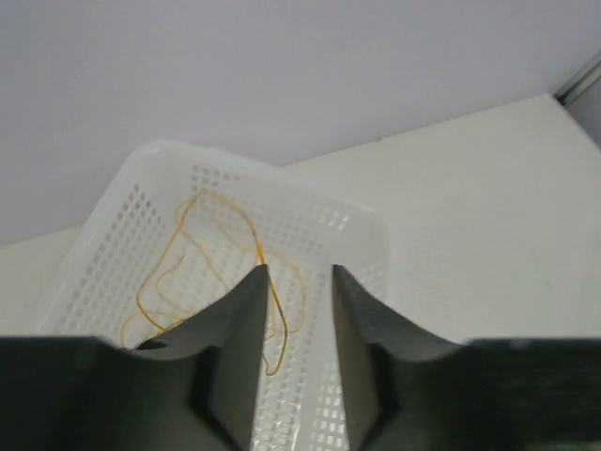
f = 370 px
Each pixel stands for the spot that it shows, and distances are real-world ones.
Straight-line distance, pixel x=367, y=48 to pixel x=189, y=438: 37.9 centimeters.
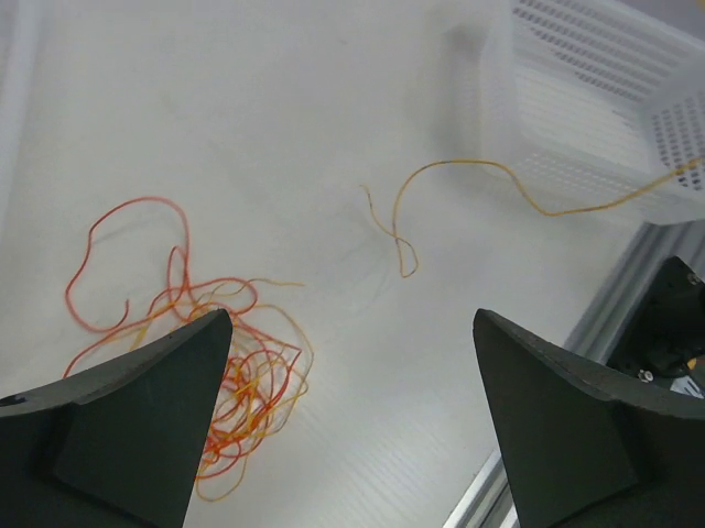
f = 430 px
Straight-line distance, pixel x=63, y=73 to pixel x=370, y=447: 41.9 centimeters.
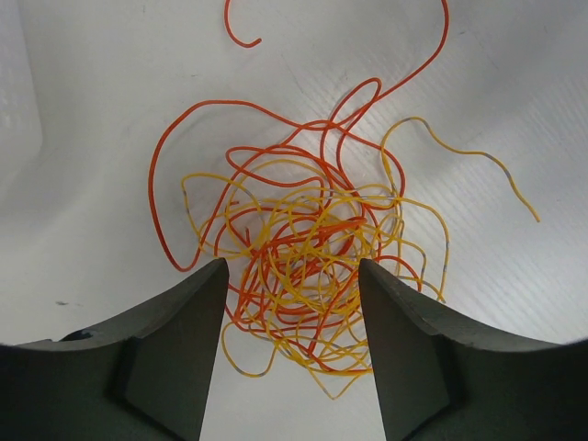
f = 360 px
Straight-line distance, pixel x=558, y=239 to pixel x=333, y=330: 15.7 centimeters.
